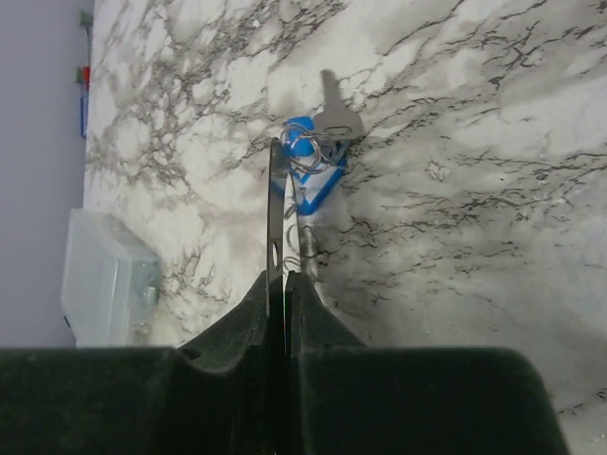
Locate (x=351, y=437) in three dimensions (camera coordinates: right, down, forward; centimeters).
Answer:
(0.4, 1.6, 2.9)

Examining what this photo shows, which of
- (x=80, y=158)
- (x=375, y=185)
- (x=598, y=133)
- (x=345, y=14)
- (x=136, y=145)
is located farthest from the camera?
(x=80, y=158)

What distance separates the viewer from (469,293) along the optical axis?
163 mm

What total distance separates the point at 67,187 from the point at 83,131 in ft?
0.327

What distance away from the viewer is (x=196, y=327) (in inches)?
13.11

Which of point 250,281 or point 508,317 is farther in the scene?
point 250,281

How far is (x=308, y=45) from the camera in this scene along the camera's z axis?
0.245 m

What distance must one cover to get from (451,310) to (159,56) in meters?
0.398

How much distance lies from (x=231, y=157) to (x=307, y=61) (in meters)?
0.097

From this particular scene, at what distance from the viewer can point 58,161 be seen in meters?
0.653

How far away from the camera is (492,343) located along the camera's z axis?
15.5 centimetres

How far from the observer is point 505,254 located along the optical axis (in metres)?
0.153

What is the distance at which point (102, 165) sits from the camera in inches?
21.65

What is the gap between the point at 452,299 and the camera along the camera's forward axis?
0.552 feet

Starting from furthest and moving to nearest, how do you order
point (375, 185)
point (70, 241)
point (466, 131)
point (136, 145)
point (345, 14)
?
point (70, 241) > point (136, 145) > point (345, 14) > point (375, 185) > point (466, 131)

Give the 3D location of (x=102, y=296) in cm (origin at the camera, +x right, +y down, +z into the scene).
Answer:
(-20.5, 7.0, 39.9)

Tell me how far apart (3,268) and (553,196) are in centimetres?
72.9

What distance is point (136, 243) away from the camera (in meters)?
0.415

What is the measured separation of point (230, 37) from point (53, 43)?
510mm

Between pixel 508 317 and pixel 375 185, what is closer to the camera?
pixel 508 317

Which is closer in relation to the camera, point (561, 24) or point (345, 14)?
point (561, 24)

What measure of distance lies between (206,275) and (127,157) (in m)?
0.238

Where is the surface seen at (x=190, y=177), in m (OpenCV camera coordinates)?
(-0.102, -0.044, 0.353)
